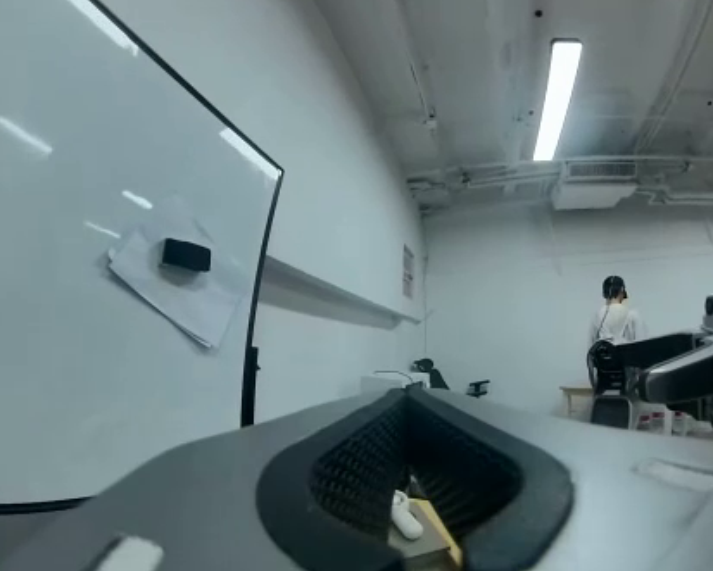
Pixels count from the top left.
Estimate the distance from the camera to the person. No need to be exact.
=> The depth of the person is 1.4 m.
Tell me how far into the scene the spot at pixel (x=320, y=107) sits, measured from the camera. No need to be exact.
=> The distance from the camera to the spot at pixel (x=320, y=107) is 1.4 m.
